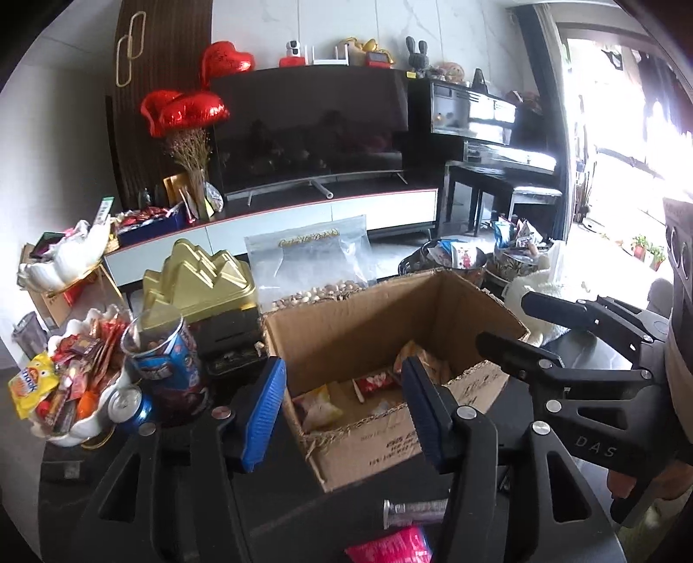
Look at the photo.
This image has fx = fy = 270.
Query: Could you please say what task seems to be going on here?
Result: Sorting or packing snacks with grippers
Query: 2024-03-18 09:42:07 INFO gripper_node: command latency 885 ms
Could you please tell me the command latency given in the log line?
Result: 885 ms
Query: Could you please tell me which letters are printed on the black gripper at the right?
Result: DAS
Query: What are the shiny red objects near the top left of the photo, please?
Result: Heart-shaped foil balloons
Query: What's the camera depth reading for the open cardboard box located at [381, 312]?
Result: 31.9 cm.
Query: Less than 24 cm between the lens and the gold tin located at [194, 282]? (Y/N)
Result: N.
